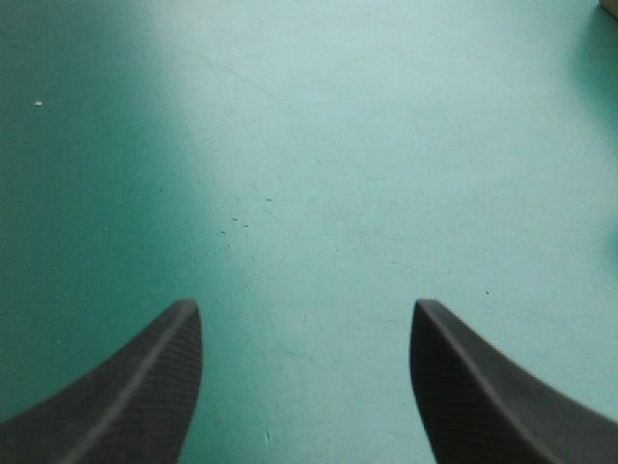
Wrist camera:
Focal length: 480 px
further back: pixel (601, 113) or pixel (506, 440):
pixel (601, 113)
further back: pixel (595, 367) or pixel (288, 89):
pixel (288, 89)
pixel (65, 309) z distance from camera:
12.3 inches
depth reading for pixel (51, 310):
12.3 inches
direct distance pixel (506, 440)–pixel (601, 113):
16.3 inches
